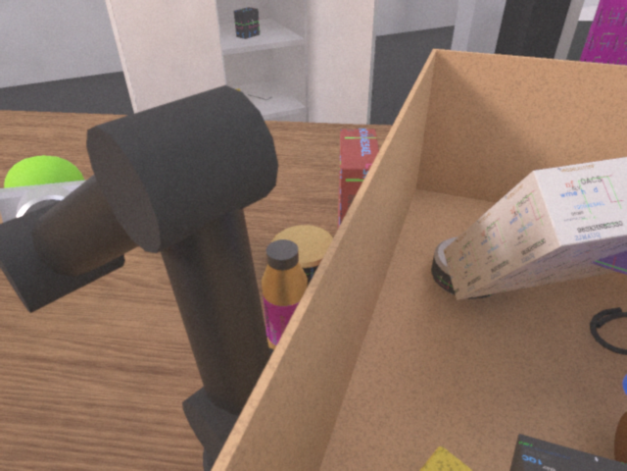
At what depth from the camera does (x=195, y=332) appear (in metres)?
0.27

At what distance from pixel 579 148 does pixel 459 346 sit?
1.114 ft

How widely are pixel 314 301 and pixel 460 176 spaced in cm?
51.7

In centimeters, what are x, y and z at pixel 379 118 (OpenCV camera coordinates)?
(35.9, -63.6, 248.9)

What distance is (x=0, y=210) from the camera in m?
0.42

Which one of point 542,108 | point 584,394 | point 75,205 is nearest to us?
point 75,205

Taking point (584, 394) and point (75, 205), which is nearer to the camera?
point (75, 205)

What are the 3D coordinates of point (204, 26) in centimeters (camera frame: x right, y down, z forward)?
(-26.6, -51.0, 111.8)

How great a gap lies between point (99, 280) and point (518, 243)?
0.49 m

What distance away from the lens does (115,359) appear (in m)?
0.49

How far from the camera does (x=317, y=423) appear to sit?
34.1 cm

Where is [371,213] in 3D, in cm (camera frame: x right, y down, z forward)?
(4.9, -1.8, 38.2)

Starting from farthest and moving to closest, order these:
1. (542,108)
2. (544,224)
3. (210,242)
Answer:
(542,108) → (544,224) → (210,242)

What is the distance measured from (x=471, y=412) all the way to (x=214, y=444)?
9.75 inches

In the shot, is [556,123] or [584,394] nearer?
[584,394]

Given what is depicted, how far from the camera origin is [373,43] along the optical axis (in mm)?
1200

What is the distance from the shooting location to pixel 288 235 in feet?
1.96

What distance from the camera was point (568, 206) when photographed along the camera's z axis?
330 mm

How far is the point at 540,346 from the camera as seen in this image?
0.49m

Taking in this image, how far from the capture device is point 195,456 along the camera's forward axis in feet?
1.32

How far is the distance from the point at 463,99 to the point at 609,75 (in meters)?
0.17

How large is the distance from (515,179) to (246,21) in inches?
39.01

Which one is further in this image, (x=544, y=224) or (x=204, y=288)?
(x=544, y=224)
